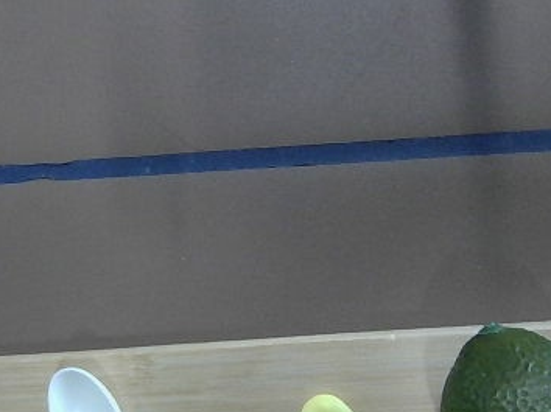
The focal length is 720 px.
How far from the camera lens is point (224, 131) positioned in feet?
1.156

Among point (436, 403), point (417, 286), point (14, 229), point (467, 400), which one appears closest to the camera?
point (467, 400)

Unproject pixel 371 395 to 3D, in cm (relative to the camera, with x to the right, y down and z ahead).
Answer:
(4.2, 8.4, 31.7)

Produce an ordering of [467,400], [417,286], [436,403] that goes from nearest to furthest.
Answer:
[467,400], [436,403], [417,286]

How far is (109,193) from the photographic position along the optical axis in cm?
35.6

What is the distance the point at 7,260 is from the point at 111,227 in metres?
0.057

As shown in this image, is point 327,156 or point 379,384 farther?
point 327,156

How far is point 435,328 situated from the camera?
32.9 cm

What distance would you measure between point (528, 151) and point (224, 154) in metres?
0.141

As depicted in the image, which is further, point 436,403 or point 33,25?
point 33,25

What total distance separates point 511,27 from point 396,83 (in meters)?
0.058

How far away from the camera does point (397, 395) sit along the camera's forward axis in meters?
0.316

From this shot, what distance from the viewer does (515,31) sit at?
1.117 feet

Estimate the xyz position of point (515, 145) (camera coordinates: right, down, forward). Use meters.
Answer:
(0.110, -0.028, 0.336)

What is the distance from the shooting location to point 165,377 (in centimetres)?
32.9

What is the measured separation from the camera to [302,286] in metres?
0.340

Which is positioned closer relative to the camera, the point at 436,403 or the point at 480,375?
the point at 480,375

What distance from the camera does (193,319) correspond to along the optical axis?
34.5cm

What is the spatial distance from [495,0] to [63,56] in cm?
21.3

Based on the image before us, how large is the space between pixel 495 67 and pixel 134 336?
0.213 m

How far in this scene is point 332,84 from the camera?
348 mm

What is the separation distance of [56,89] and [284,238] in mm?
139

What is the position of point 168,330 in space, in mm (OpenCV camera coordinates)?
(-52, 60, 346)
